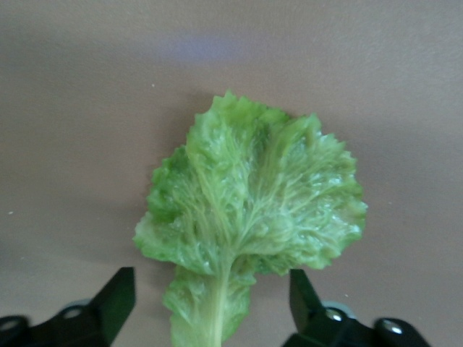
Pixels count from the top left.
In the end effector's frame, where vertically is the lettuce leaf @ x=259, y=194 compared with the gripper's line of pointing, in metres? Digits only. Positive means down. -0.052
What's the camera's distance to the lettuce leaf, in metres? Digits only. 0.142
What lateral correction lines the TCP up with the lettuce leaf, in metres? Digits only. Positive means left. -0.024
